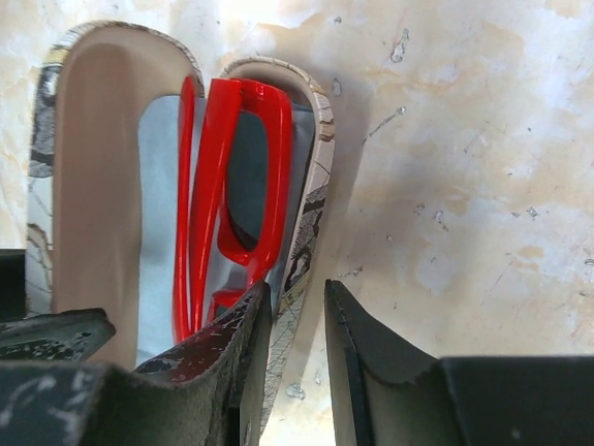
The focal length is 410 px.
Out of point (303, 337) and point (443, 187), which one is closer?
point (443, 187)

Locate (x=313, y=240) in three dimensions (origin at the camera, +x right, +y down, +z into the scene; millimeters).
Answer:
(6, 6, 141)

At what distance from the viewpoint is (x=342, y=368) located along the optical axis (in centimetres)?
8.8

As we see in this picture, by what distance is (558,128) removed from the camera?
11.6 cm

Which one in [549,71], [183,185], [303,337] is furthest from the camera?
[303,337]

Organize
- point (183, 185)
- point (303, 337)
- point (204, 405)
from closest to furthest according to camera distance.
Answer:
point (204, 405) < point (183, 185) < point (303, 337)

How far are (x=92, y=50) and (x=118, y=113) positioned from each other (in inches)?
0.91

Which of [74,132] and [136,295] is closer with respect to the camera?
[74,132]

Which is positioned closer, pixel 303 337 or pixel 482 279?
pixel 482 279

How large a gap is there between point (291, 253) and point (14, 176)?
21.6 centimetres

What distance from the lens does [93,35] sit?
0.379 ft

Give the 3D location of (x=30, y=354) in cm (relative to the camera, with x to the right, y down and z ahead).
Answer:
(-7.9, 3.9, 12.0)

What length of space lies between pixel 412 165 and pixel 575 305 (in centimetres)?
6.7

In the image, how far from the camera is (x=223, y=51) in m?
0.167

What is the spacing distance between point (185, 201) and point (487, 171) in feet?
0.336

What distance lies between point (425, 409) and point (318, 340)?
0.131 meters

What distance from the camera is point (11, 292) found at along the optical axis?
0.144m

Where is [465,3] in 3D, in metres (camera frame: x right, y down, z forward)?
(0.051, -0.067, 0.122)

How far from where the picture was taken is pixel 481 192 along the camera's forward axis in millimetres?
129

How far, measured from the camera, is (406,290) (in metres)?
0.147

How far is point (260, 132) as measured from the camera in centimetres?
13.9

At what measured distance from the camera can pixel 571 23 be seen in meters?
0.111

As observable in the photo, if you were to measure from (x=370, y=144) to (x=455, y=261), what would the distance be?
0.166ft
